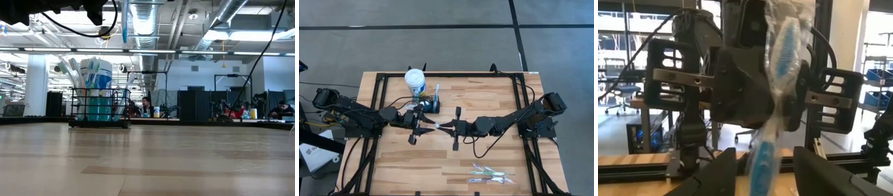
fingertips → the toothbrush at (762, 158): 0.7 inches
